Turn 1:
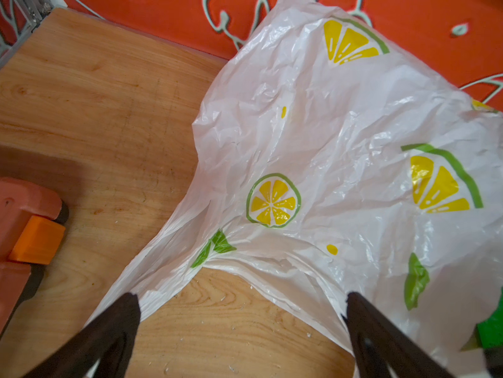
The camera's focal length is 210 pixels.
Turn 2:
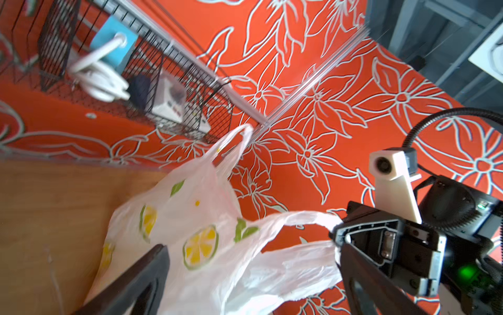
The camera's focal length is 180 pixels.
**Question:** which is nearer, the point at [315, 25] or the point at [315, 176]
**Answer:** the point at [315, 25]

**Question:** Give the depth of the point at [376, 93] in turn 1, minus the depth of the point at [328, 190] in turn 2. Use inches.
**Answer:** -20.5 inches

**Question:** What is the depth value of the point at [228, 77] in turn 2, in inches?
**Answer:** about 21.5 inches

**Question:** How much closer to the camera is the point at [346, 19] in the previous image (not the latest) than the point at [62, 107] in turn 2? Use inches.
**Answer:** 7.3 inches

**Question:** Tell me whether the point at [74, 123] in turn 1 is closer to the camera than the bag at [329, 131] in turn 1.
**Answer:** nope

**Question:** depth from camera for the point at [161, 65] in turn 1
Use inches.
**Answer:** about 12.6 inches

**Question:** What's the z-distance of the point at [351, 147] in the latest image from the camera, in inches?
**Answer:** about 27.2 inches

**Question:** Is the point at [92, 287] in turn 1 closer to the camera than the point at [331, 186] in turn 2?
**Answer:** yep

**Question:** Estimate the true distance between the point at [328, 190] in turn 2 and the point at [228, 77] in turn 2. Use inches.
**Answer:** about 21.4 inches

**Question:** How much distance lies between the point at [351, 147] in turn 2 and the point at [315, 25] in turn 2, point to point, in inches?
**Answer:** about 16.9 inches

